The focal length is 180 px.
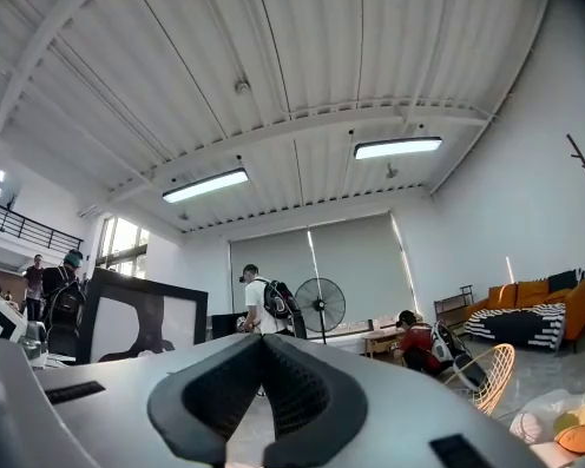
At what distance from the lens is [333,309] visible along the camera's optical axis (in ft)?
8.10

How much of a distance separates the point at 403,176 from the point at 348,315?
2727mm

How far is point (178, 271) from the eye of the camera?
11.832ft

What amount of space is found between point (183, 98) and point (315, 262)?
3242mm

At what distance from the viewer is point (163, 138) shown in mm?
1596

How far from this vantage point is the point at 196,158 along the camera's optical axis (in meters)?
1.86

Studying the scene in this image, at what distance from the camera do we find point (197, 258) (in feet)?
12.08

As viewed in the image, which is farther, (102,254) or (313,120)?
(102,254)

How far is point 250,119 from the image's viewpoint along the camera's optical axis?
5.624 ft

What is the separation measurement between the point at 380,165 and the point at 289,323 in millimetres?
2697

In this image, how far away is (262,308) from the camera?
1712mm

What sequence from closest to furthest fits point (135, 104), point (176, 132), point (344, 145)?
point (135, 104) < point (176, 132) < point (344, 145)

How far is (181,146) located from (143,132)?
474mm

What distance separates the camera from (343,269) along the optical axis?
3.38 metres

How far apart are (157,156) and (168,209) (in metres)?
1.38

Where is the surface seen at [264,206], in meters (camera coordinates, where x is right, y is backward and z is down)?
(-0.534, -3.457, -0.538)

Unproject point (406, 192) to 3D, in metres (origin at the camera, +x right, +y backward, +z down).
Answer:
(2.361, -3.474, -0.860)

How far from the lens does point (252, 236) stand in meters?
3.78

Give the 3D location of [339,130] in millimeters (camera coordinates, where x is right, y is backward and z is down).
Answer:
(552, -1905, -1171)

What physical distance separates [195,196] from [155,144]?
1190 millimetres

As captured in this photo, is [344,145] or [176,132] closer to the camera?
[176,132]

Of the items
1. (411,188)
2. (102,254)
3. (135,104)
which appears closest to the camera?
(135,104)

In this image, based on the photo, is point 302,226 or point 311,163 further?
point 302,226
